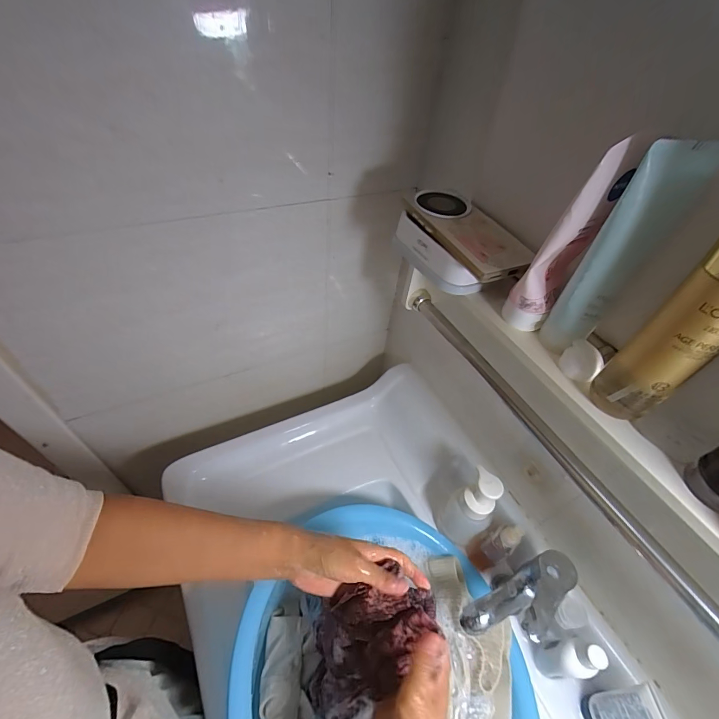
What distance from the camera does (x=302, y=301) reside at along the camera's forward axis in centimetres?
61.9

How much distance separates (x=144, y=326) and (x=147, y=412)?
7.89 inches

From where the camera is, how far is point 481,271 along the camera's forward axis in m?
0.333

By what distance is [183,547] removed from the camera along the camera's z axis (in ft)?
1.104

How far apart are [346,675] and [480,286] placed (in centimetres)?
42.6

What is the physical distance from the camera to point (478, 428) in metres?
0.598

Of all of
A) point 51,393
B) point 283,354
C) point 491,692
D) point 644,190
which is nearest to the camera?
point 644,190

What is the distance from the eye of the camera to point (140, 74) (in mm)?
331

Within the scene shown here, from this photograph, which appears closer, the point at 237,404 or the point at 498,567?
the point at 498,567

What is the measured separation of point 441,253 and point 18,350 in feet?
1.794

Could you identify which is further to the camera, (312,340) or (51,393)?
(312,340)

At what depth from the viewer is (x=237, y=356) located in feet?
2.102

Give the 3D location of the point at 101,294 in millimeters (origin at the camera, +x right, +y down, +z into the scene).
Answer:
(-328, -82, 458)

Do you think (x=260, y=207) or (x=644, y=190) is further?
(x=260, y=207)

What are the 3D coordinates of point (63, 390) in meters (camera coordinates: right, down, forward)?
(-0.441, 0.047, 0.536)

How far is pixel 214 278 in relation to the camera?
510 millimetres

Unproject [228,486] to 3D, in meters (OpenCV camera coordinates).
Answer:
(-0.219, 0.213, 0.604)

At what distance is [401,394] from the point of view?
704mm

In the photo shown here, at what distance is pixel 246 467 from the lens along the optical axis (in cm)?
62.6

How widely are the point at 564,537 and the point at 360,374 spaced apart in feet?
1.663

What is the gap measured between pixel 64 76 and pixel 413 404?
62.0 centimetres

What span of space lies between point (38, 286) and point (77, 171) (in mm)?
151

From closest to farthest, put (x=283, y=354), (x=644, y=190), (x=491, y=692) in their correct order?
(x=644, y=190)
(x=491, y=692)
(x=283, y=354)
